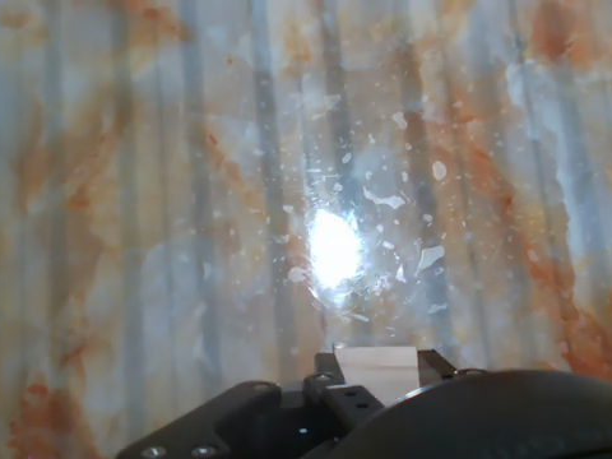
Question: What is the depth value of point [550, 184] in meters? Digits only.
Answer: 0.349

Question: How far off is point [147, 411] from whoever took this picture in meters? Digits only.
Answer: 0.332

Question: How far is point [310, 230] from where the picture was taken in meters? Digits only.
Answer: 0.348

